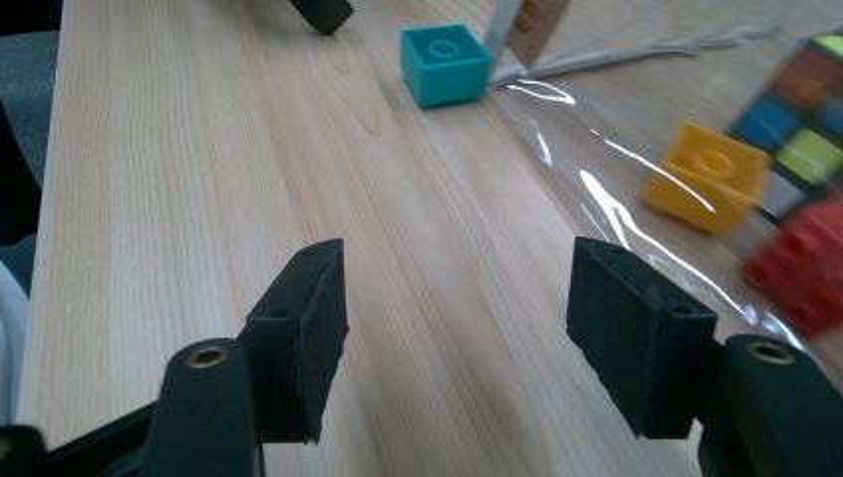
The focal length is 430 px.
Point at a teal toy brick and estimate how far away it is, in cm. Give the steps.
Pixel: (446, 62)
Edge pixels: (402, 69), (489, 60)
Span in pixels = √((489 − 402)² + (69 − 60)²) = 87 px
Actual span ≈ 4.0 cm
Distance from the camera = focal length × actual span / span in pixels = 430 × 4.0 / 87 = 19.8 cm
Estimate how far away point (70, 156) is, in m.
0.168
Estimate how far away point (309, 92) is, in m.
0.201
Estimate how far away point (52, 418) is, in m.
0.113
